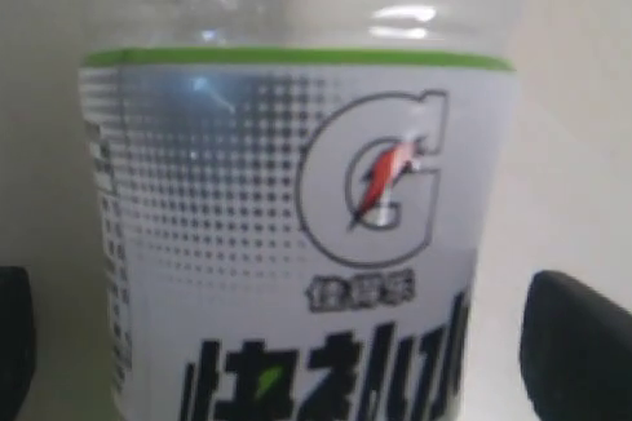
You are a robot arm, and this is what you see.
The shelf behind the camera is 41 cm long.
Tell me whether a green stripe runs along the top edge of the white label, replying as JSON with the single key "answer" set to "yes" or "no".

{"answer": "yes"}

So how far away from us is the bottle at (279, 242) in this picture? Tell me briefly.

About 3.1in from the camera.

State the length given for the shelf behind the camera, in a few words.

41 cm

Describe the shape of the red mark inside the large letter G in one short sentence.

The red mark is shaped like a lightning bolt.

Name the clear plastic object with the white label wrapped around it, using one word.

Bottle

